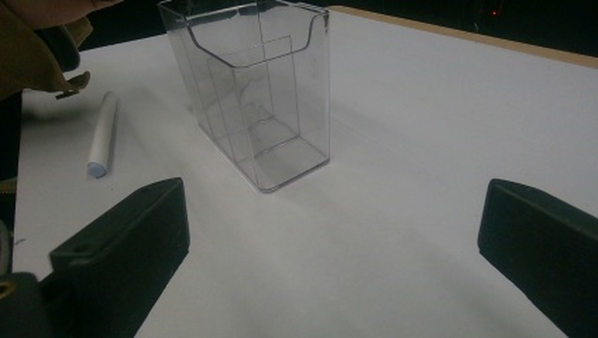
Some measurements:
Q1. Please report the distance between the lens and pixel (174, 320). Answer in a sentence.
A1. Relative to the camera, pixel (174, 320) sits at a depth of 13.9 cm.

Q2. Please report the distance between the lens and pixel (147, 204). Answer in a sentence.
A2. Relative to the camera, pixel (147, 204) sits at a depth of 6.5 cm.

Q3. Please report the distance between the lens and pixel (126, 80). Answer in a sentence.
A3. Relative to the camera, pixel (126, 80) sits at a depth of 37.5 cm.

